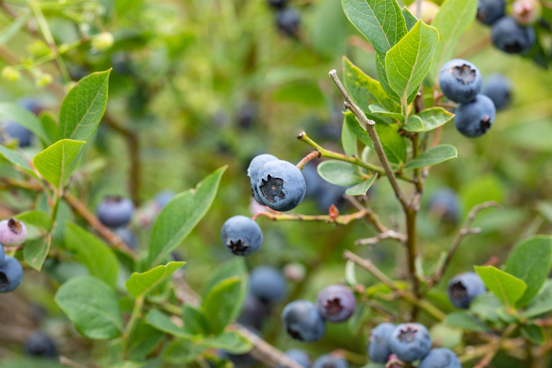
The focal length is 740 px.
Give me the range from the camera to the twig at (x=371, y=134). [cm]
19.1

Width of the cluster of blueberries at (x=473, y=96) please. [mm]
18

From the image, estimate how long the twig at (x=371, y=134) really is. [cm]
4.0

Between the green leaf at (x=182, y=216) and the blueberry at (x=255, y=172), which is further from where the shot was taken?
green leaf

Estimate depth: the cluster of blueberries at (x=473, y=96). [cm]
21.5

